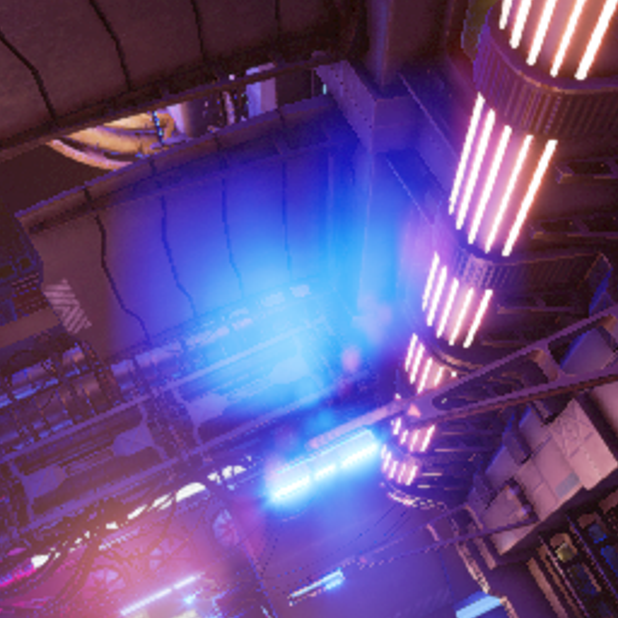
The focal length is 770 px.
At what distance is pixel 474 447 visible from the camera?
1025 centimetres

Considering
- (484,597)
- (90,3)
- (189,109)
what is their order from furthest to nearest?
1. (484,597)
2. (189,109)
3. (90,3)

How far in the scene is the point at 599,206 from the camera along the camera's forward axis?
590 centimetres

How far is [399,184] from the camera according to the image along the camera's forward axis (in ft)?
34.5

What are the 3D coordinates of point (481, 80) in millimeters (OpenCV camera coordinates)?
(1102, -1410, 5133)

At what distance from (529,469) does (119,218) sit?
5.97 metres

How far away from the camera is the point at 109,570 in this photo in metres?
56.6

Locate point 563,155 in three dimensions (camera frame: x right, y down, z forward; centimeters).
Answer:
(171, -99, 532)

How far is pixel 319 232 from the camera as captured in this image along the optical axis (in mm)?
12270

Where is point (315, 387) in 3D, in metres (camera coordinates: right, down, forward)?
(0.19, 2.49, 23.28)

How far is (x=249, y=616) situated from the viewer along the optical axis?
41.8 meters

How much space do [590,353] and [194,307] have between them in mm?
7268

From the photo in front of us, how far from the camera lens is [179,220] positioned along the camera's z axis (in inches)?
420

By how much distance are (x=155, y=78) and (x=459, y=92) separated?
3210 millimetres

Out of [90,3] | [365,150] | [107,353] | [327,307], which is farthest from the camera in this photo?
[327,307]

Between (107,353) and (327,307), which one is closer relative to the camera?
(107,353)

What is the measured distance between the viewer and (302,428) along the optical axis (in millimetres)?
24154

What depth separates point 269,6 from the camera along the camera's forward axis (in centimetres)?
845

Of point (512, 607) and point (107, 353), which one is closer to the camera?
point (512, 607)

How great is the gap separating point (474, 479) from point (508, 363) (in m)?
6.20

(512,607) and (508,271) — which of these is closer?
(508,271)

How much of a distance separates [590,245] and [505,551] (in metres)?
6.20

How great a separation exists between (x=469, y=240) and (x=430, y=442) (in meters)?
4.66
